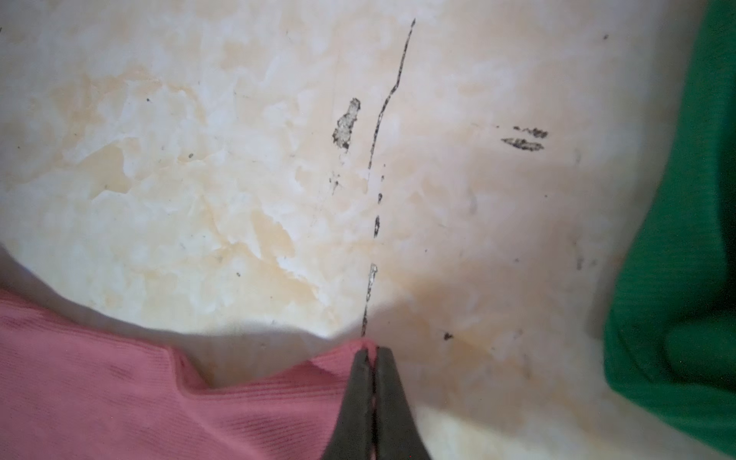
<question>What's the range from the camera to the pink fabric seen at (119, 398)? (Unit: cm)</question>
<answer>about 13.4 cm</answer>
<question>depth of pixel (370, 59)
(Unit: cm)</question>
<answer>about 11.9 cm</answer>
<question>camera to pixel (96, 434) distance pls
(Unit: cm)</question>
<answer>about 13.6 cm</answer>
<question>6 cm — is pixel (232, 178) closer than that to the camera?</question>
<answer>nope</answer>
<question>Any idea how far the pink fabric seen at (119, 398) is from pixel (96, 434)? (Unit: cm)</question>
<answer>about 2.3 cm</answer>
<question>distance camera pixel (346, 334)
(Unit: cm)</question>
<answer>about 11.3 cm</answer>
